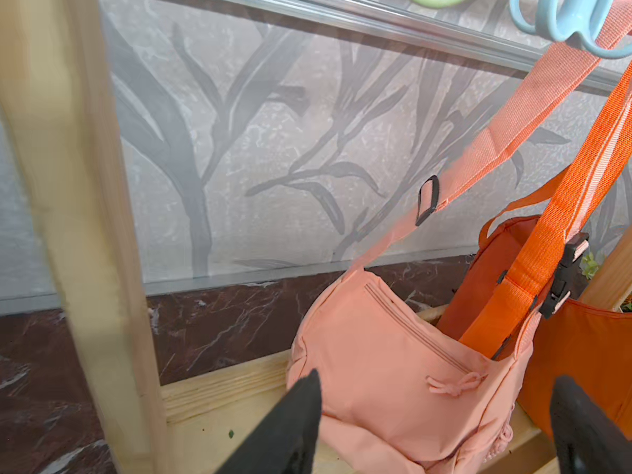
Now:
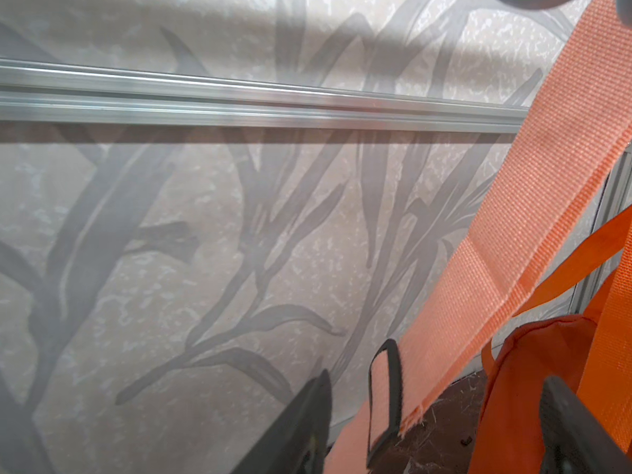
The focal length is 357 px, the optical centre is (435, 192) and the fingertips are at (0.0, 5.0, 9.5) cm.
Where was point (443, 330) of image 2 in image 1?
[465, 168]
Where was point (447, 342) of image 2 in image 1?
[466, 174]
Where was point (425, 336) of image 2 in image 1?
[454, 172]
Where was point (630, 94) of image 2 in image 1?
[572, 76]
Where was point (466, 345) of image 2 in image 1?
[474, 175]
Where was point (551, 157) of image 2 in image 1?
[535, 94]
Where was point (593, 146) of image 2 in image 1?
[553, 93]
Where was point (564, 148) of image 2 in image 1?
[541, 91]
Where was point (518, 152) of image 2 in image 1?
[522, 88]
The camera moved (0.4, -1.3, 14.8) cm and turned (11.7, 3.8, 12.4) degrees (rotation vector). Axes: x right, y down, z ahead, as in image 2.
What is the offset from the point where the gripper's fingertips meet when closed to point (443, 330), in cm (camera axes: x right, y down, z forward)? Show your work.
In image 1: (465, 168)
Lens distortion: small, but non-square pixels can throw off triangulation
Estimated depth: about 14.5 cm
Right of the camera: about 0.4 cm
Down from the camera: about 5.3 cm
From the fingertips = (right, down, depth) - fingertips = (0.4, 5.3, 14.5) - (0.0, 5.0, 9.5) = (0.4, 0.3, 5.0) cm
Between the fingers? no
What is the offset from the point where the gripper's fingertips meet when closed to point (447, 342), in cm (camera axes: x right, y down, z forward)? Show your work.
In image 1: (466, 174)
Lens distortion: small, but non-square pixels can throw off triangulation
Estimated depth: about 14.0 cm
Right of the camera: about 0.5 cm
Down from the camera: about 5.5 cm
From the fingertips = (right, down, depth) - fingertips = (0.5, 5.5, 14.0) - (0.0, 5.0, 9.5) = (0.5, 0.5, 4.5) cm
Between the fingers? no
